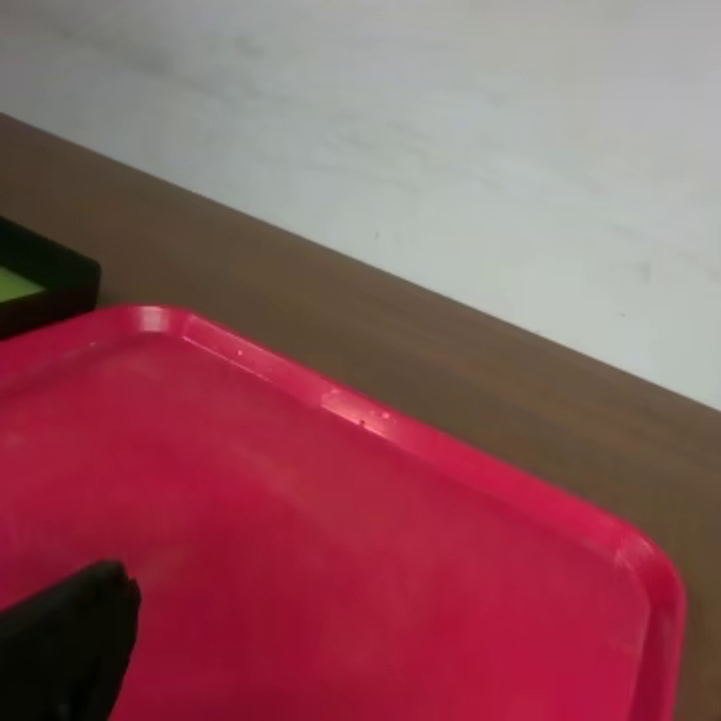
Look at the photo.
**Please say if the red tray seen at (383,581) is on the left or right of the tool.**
left

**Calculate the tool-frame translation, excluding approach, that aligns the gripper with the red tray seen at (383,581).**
1.2 inches to the left, then 6.4 inches down

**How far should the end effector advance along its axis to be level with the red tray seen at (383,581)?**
6.8 inches

